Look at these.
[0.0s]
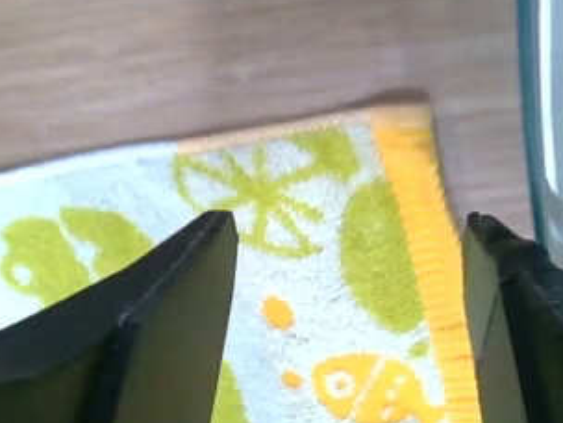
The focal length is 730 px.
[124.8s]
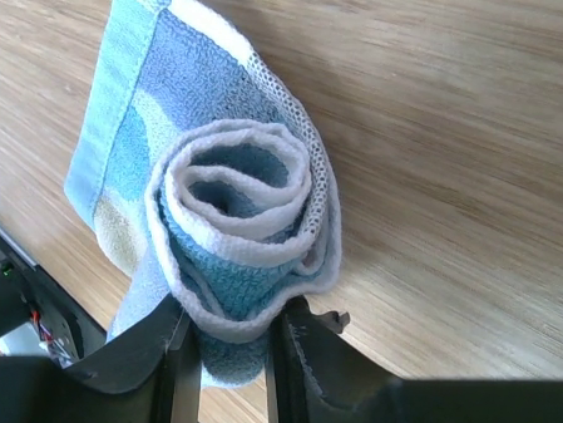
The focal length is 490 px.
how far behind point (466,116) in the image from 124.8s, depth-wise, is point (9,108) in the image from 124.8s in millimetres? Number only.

196

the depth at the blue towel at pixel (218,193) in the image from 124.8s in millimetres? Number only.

123

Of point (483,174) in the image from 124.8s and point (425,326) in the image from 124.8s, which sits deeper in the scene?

point (425,326) in the image from 124.8s

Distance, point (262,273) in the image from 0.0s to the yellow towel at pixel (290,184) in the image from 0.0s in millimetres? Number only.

34

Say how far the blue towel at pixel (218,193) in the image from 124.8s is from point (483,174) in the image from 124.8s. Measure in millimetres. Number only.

62

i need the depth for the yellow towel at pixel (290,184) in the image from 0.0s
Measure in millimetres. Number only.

221

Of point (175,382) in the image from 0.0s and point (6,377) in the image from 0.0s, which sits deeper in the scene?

point (175,382) in the image from 0.0s

